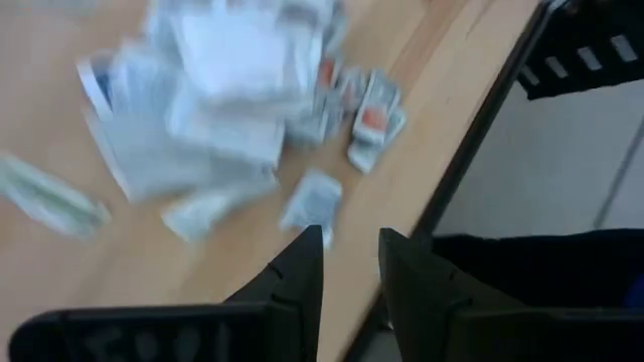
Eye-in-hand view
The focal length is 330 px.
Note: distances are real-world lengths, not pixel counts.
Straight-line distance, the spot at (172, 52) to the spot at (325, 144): 12 centimetres.
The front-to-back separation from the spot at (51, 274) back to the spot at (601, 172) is 155 centimetres.
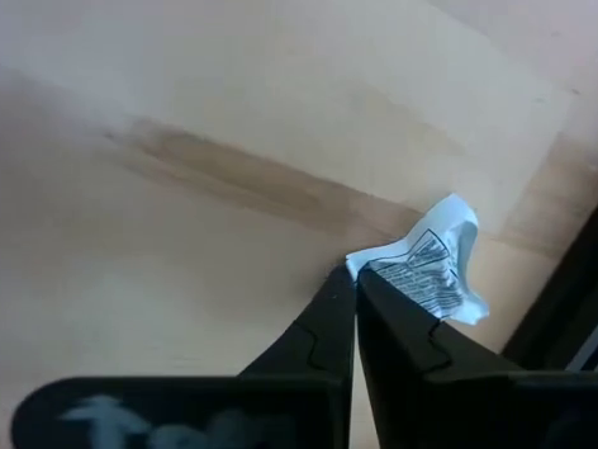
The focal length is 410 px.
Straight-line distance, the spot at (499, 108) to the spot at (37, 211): 11 centimetres.
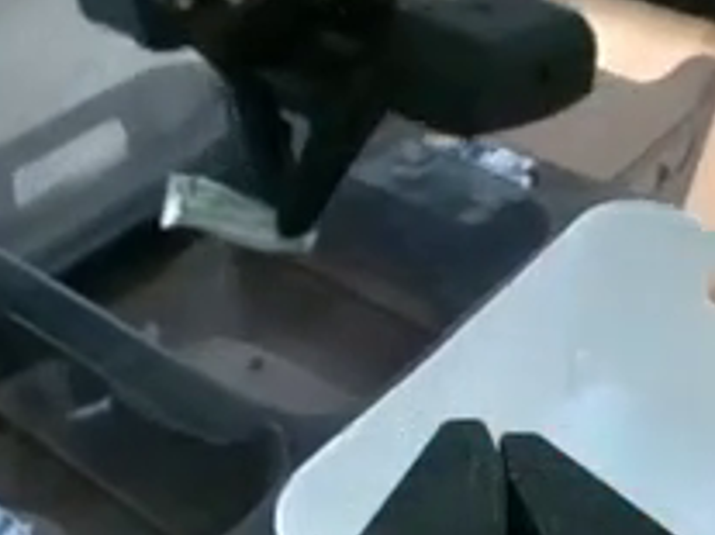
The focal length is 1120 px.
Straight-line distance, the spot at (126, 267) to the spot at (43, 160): 7 centimetres.
